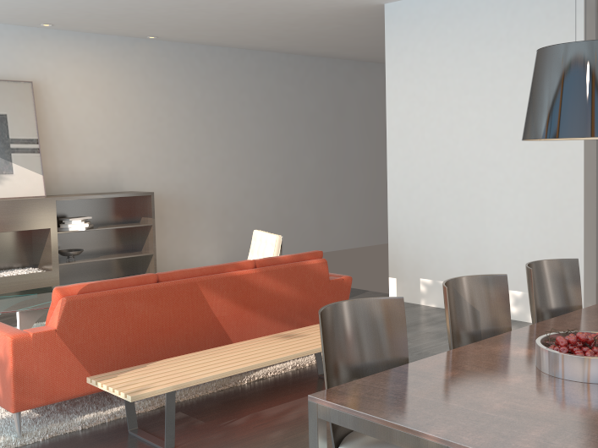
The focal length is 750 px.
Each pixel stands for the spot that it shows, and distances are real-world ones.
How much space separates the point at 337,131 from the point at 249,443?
8.63 meters

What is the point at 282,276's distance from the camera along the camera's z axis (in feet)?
17.3

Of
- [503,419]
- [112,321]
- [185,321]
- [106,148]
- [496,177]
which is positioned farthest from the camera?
[106,148]

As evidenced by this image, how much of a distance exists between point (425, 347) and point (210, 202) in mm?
5355

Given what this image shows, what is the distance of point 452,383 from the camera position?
275 cm

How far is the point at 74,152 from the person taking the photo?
934cm

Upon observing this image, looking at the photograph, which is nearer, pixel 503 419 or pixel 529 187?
pixel 503 419

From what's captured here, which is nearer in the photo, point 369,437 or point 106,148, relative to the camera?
point 369,437

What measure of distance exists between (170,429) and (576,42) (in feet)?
9.25

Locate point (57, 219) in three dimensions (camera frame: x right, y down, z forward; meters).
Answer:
(-2.88, -0.06, 9.08)

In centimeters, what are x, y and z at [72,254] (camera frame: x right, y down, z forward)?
(-260, 35, 876)

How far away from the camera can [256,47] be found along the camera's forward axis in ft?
35.5

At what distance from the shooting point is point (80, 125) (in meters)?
9.37

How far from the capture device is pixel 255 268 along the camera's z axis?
5.14m

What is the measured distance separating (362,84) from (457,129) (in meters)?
5.58

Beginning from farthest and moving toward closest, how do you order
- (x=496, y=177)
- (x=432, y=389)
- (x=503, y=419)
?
1. (x=496, y=177)
2. (x=432, y=389)
3. (x=503, y=419)

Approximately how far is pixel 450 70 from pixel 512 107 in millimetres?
804

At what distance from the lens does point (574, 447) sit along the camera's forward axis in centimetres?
212

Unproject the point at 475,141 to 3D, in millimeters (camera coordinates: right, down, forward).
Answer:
(1689, -788, 7083)

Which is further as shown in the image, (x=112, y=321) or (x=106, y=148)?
(x=106, y=148)

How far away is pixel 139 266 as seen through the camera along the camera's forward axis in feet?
31.7

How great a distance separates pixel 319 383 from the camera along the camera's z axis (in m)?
5.18

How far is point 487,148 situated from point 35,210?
16.1 feet
